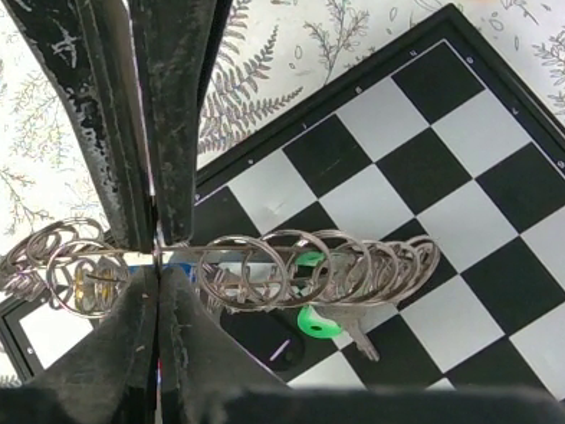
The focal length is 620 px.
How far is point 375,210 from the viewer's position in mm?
343

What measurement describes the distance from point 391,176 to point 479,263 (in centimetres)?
6.1

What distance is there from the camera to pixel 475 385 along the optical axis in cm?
32.6

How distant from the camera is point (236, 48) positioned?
385 millimetres

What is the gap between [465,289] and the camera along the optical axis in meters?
0.34

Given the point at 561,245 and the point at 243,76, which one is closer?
the point at 561,245

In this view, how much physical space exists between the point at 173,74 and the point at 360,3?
30.7 centimetres

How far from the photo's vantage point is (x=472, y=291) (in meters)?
0.33

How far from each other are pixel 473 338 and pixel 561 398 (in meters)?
0.05

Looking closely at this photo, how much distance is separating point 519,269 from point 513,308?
0.02 meters

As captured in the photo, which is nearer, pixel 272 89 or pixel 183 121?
pixel 183 121

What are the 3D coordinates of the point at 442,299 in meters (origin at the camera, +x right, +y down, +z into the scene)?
(0.078, 0.044, 0.334)

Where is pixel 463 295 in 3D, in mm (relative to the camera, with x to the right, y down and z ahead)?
(88, 42, 334)

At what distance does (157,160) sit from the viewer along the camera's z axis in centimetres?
11.6

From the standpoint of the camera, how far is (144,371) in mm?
83

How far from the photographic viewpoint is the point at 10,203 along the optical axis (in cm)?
37.1

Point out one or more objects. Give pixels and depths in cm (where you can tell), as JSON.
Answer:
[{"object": "yellow key", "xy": [99, 282]}, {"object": "green key", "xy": [318, 321], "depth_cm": 33.1}]

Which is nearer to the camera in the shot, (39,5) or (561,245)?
(39,5)
